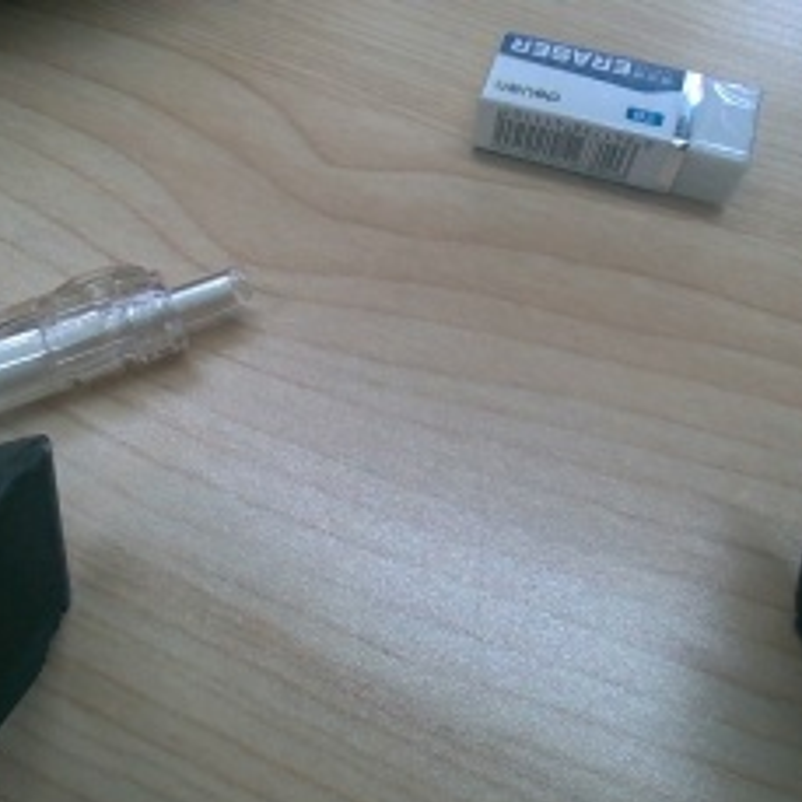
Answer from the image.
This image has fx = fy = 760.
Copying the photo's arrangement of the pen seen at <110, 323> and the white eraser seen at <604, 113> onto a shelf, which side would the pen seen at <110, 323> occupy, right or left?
Left.
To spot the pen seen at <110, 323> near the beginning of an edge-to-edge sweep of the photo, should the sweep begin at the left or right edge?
Left.
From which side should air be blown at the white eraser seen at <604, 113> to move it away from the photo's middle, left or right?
Left.
